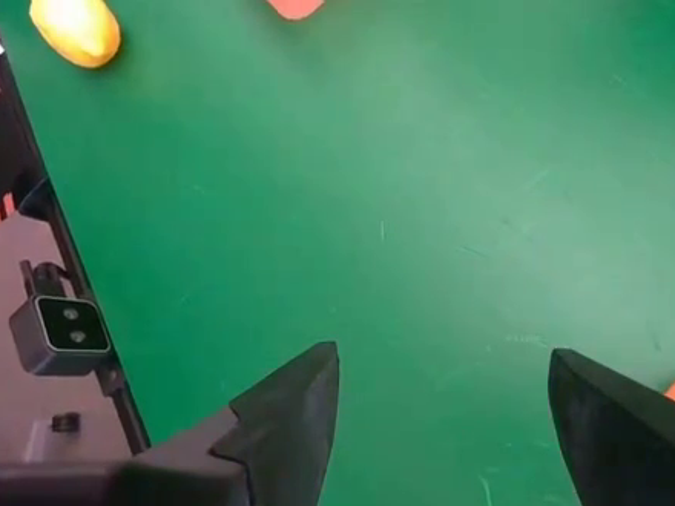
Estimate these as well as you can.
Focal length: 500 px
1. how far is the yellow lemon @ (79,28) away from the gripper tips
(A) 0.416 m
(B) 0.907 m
(A)
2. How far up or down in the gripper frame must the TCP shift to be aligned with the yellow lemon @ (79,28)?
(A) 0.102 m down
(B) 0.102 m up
(B)
